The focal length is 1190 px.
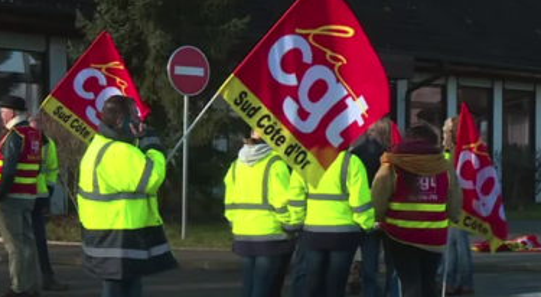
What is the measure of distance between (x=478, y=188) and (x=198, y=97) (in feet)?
27.5

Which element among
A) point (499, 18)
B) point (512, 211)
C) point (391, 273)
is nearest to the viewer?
point (391, 273)

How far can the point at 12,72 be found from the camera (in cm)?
2076

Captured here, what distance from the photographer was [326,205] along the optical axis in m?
8.54

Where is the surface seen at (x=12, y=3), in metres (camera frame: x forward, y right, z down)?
(19.69, -4.24, -2.38)

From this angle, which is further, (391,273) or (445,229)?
(391,273)

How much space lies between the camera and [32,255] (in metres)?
11.1

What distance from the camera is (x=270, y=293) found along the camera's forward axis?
29.3 ft

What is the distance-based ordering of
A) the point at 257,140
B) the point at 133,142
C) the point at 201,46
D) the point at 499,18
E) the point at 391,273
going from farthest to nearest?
the point at 499,18
the point at 201,46
the point at 391,273
the point at 257,140
the point at 133,142

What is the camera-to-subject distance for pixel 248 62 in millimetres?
8332

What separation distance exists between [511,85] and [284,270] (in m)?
21.8

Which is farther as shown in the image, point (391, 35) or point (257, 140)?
point (391, 35)

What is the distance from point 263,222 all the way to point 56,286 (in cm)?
426

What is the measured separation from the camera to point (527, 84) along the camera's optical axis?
101 feet

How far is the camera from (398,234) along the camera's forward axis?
8.89m

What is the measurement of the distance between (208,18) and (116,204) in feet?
39.2

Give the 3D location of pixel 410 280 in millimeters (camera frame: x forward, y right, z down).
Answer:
(8975, 1058, 998)

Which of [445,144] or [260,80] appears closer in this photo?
[260,80]

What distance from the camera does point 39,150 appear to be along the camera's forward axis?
1128cm

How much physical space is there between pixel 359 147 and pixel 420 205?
1.57 m

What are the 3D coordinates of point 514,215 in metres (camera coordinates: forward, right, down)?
(25.10, 5.16, 1.42)

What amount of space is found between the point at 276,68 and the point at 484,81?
21.8m

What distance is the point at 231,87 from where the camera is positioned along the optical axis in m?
8.27
